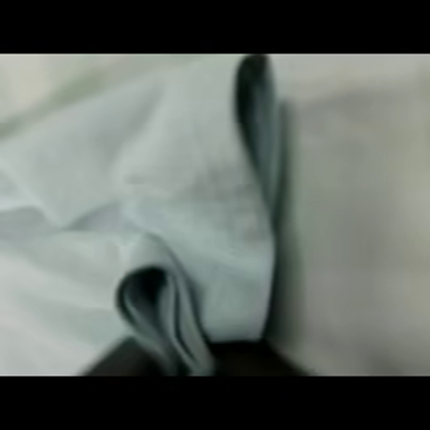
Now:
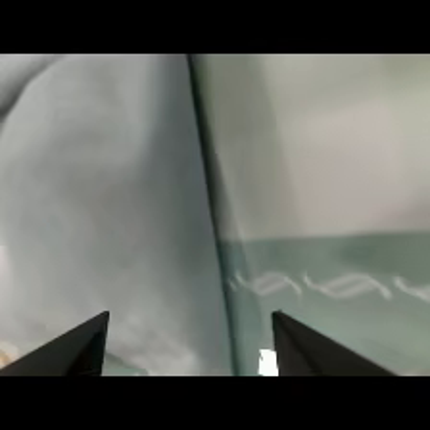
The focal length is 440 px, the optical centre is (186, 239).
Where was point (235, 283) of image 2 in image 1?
out of view
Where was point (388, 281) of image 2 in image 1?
out of view
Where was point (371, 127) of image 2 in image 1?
out of view
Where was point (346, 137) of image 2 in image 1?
out of view
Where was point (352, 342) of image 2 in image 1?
out of view
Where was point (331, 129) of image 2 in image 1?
out of view
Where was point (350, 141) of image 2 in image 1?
out of view
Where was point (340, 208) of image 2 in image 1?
out of view
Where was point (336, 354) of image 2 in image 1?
on the gripper
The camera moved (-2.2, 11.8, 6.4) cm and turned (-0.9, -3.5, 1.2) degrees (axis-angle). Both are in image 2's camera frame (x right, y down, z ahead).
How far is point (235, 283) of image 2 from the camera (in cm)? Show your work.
Match in image 1: out of view, so can't triangulate
Depth by eye ~ 18.9 cm
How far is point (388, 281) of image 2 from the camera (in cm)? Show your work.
Match in image 1: out of view, so can't triangulate
Depth by eye ~ 13.8 cm
